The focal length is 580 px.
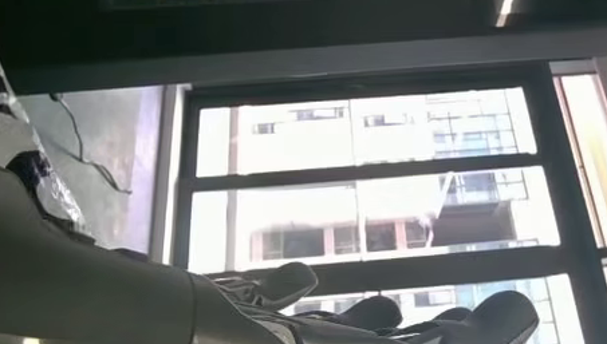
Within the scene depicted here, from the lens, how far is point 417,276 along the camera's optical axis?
3.216 m

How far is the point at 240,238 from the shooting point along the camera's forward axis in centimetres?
351.6

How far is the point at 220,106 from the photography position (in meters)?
3.908

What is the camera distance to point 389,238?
10.939 ft

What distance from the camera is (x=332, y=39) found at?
47.5cm

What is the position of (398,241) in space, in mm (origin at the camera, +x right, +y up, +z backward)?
(560, -403, -3318)

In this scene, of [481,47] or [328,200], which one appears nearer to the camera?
[481,47]

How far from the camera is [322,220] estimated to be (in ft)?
11.379

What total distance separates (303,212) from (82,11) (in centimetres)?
302.6

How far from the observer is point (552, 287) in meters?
3.017

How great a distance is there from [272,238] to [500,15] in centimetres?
307.8

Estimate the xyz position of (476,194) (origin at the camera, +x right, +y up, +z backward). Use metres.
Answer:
(1.029, -0.135, -3.327)

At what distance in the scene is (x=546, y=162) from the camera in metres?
3.304

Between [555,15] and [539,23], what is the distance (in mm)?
17

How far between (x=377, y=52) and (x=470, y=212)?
297.8cm

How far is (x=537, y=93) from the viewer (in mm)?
3498

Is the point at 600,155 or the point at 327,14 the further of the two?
the point at 600,155

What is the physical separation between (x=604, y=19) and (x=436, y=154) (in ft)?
10.131

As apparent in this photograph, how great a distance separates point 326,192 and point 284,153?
1.256ft

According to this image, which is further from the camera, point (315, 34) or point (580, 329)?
point (580, 329)

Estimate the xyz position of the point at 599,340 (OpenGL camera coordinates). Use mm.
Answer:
(1547, -886, -2845)
